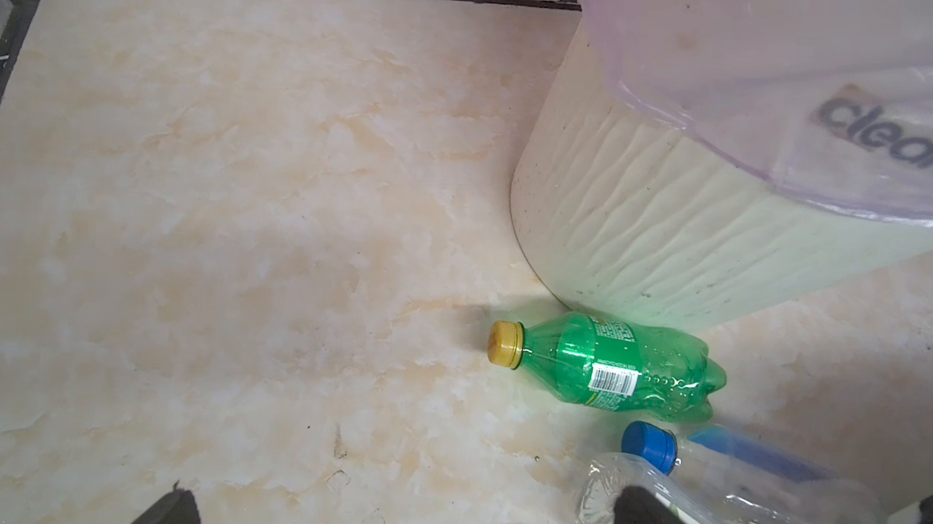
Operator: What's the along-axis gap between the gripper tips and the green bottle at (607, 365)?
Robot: 17.3 cm
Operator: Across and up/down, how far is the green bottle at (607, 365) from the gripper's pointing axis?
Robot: 14.0 cm right and 10.1 cm down
